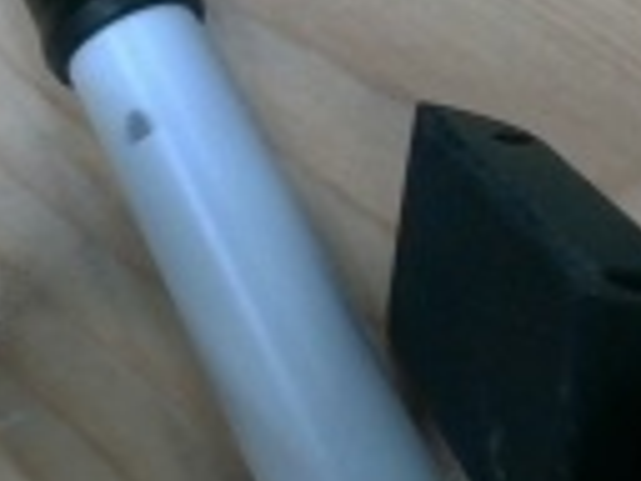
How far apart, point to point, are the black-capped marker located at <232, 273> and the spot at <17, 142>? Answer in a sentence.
The straight-line distance between the black-capped marker located at <232, 273> and the spot at <17, 142> is 0.040 metres.
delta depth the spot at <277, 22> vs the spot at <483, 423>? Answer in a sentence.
The camera's distance to the spot at <277, 22> is greater than its distance to the spot at <483, 423> by 0.037 metres.
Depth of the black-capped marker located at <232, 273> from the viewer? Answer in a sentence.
In this image, the depth of the black-capped marker located at <232, 273> is roughly 0.086 metres.
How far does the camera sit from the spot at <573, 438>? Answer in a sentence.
The spot at <573, 438> lies at roughly 0.074 metres from the camera.
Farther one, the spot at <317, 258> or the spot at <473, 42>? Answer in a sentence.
Out of the spot at <317, 258> and the spot at <473, 42>, the one further from the camera is the spot at <473, 42>.
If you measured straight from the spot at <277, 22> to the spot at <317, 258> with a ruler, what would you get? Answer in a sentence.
Measured point to point, the spot at <277, 22> and the spot at <317, 258> are 0.045 metres apart.
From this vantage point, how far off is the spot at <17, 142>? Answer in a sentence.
In camera coordinates, the spot at <17, 142> has a depth of 0.114 metres.
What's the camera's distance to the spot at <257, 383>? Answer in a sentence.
The range from the camera to the spot at <257, 383> is 0.085 metres.
